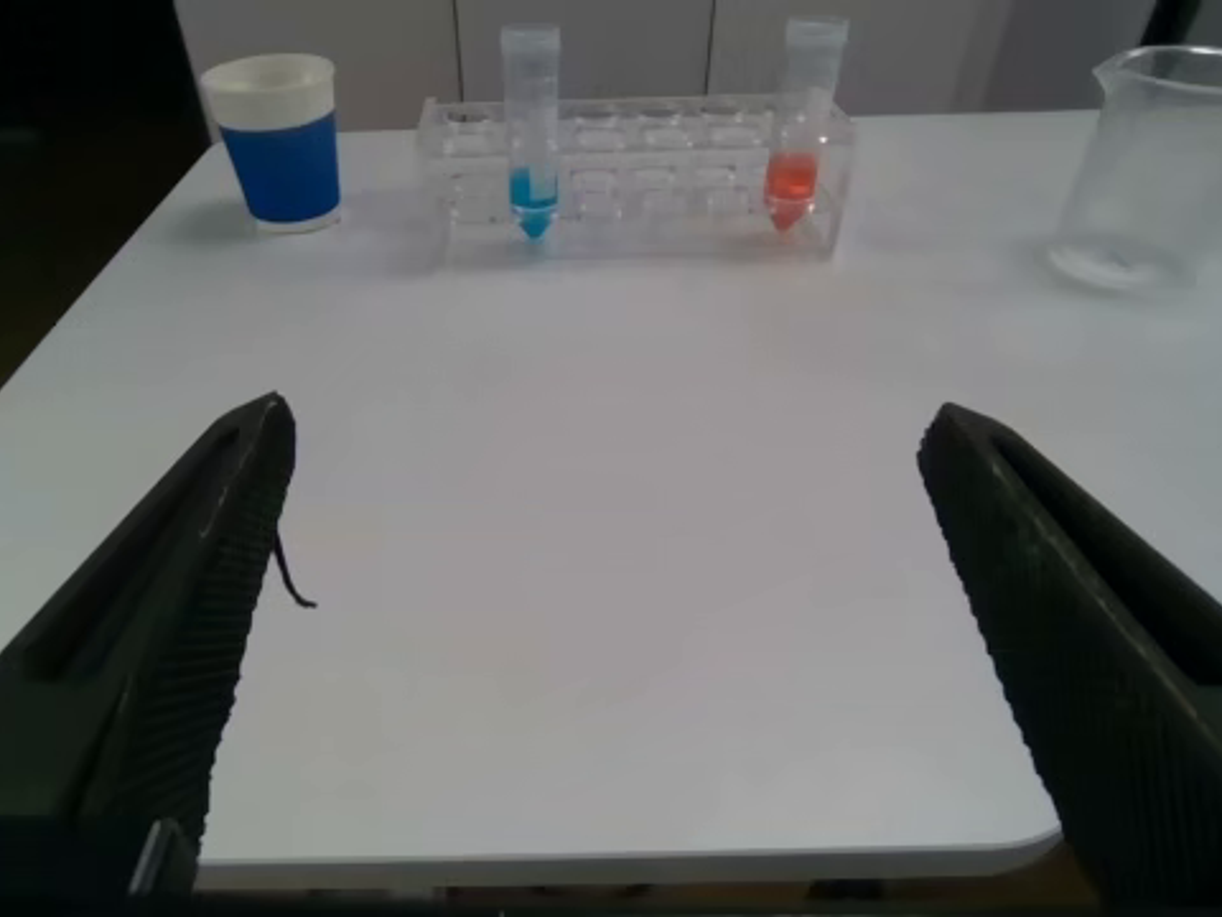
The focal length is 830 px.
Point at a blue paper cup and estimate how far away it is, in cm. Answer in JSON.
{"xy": [271, 92], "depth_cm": 46.0}
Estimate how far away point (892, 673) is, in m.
0.26
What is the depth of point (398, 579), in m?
0.30
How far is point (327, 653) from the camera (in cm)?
27.6
